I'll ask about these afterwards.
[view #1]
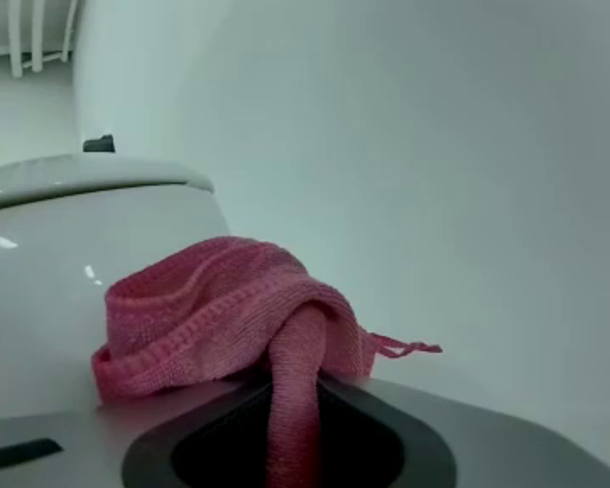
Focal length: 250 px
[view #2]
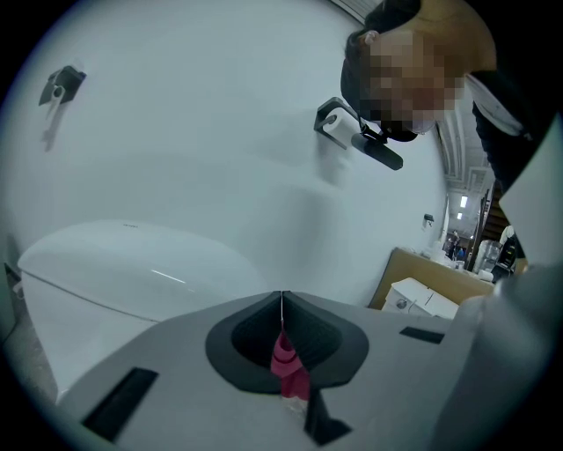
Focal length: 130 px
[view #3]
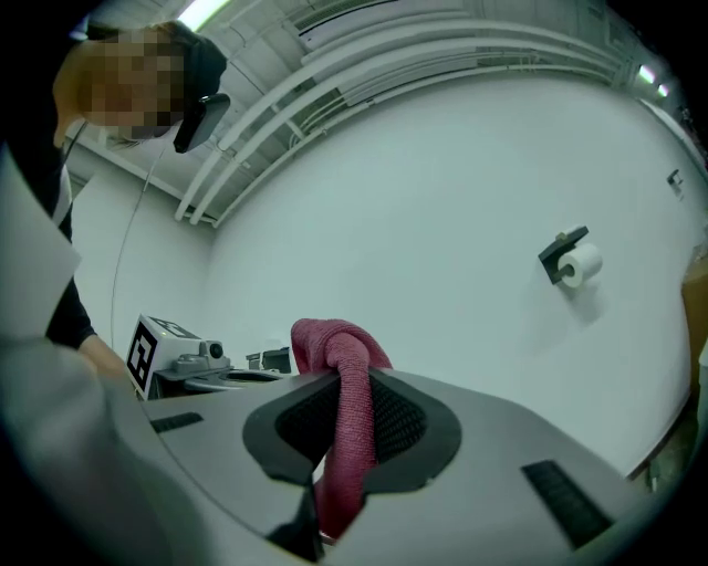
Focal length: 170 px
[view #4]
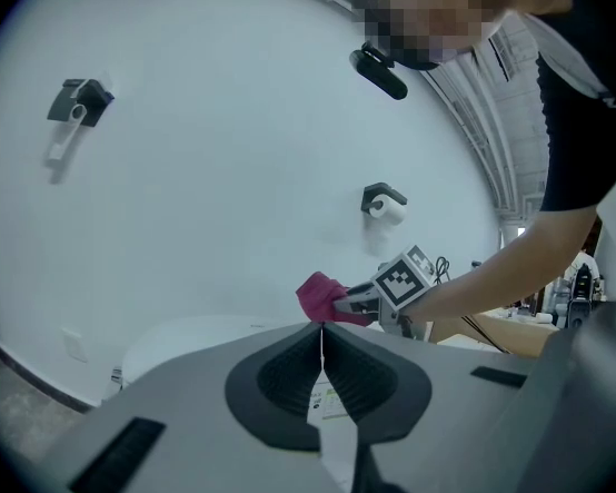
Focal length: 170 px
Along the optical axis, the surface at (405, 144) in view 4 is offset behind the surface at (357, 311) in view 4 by 45 cm.
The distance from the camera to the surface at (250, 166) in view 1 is 32 cm.
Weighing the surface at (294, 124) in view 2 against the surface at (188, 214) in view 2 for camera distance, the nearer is the surface at (188, 214) in view 2.
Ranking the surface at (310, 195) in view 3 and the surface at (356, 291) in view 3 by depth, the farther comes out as the surface at (310, 195) in view 3.
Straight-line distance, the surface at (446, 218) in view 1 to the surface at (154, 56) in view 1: 62 cm.
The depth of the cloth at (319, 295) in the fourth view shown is 34 cm.
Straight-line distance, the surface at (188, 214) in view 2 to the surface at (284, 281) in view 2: 39 cm.
